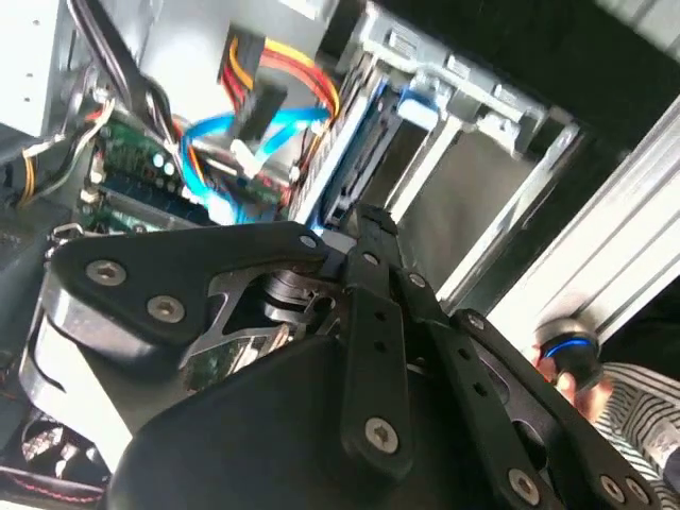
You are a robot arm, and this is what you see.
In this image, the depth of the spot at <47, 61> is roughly 157 millimeters.
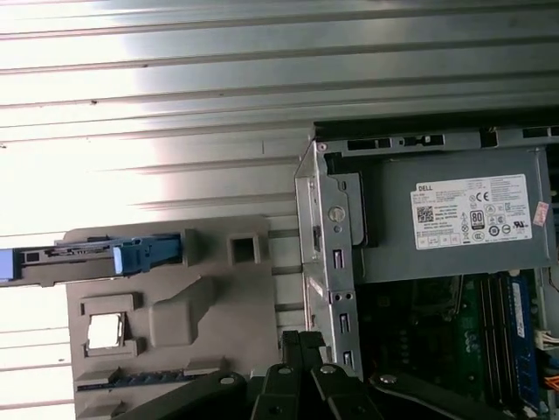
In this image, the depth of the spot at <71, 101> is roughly 381 millimeters.
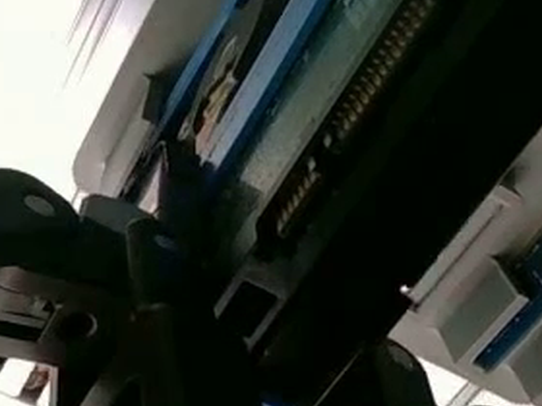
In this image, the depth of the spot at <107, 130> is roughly 258 millimeters.
